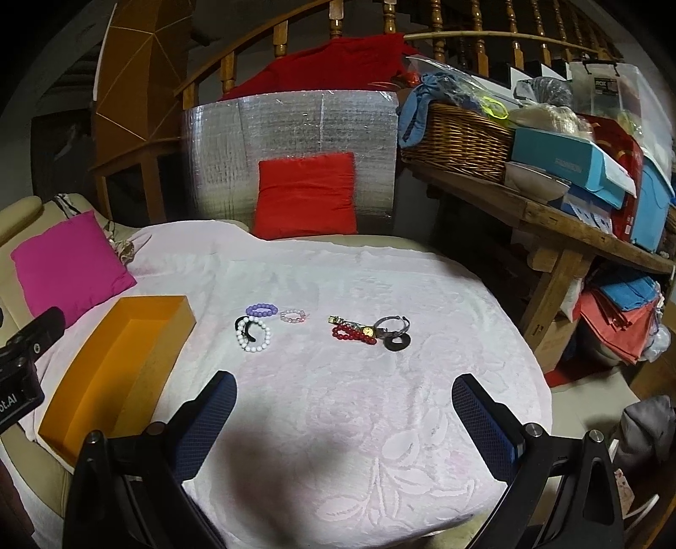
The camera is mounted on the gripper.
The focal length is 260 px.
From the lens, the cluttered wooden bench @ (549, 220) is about 36.7 centimetres away.
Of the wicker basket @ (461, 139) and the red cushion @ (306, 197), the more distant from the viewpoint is the red cushion.
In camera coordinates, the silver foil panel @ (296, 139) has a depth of 97.5 centimetres.
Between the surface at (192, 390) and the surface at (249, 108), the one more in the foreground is the surface at (192, 390).
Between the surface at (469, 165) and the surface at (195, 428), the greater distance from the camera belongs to the surface at (469, 165).
